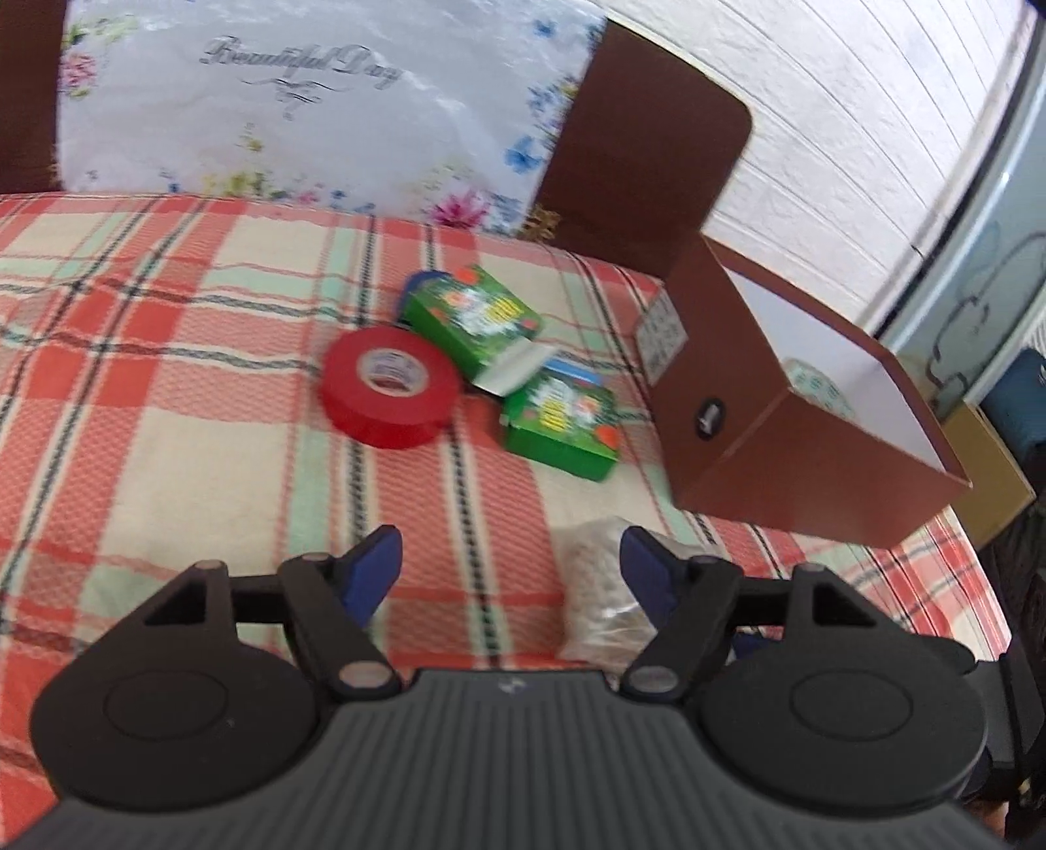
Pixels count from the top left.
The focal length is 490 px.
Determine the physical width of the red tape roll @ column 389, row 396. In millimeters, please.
67 mm.
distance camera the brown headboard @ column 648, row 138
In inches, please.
15.6 in.
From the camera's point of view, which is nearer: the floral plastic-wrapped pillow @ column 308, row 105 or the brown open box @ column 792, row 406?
The brown open box.
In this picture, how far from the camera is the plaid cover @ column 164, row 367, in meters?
0.195 m.
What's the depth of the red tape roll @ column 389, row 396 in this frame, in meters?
0.221 m.
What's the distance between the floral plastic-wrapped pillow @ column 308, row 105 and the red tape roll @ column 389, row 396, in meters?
0.277 m.
